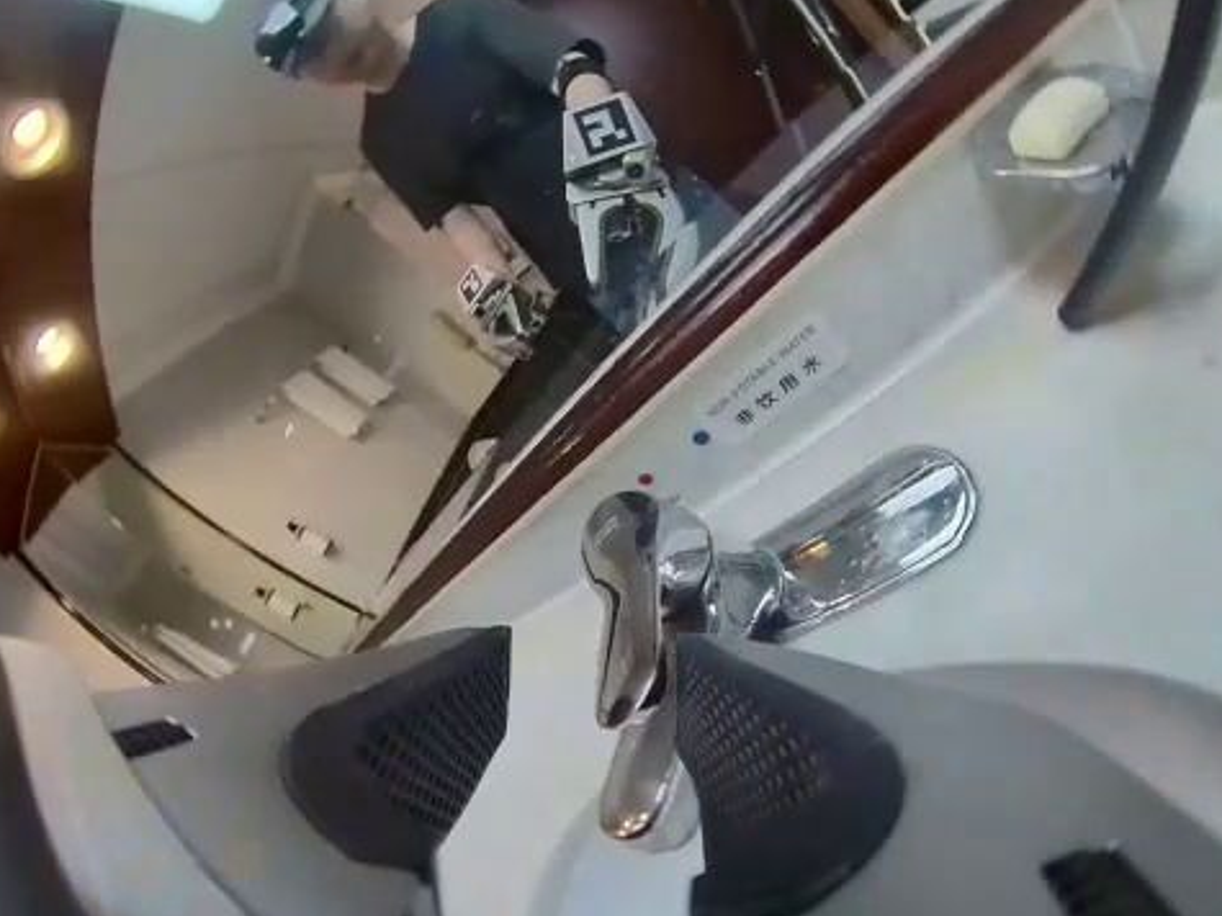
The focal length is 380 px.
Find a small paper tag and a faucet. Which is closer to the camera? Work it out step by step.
Small paper tag: pixel (809, 356), depth ≈ 20.7 cm
Faucet: pixel (688, 585), depth ≈ 15.7 cm
Depths: 15.7 < 20.7
Closer to the camera: faucet
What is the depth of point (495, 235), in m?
0.753
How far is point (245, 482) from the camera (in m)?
1.020
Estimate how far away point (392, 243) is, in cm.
143.3
